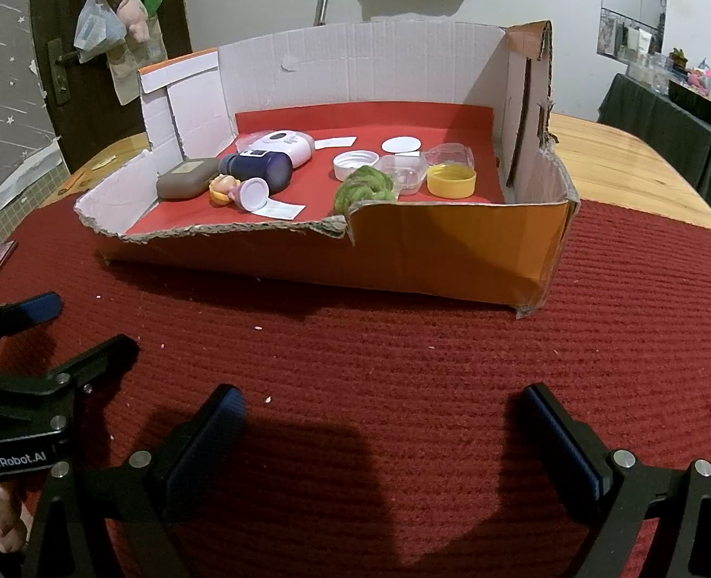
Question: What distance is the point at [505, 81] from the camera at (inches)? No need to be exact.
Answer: 8

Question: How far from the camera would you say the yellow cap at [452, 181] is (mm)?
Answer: 180

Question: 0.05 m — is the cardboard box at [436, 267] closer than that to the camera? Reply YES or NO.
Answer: NO

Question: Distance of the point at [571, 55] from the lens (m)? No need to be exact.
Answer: 0.74

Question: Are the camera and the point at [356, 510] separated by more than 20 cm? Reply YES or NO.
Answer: NO

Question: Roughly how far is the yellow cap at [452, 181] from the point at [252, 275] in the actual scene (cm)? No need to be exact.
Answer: 12

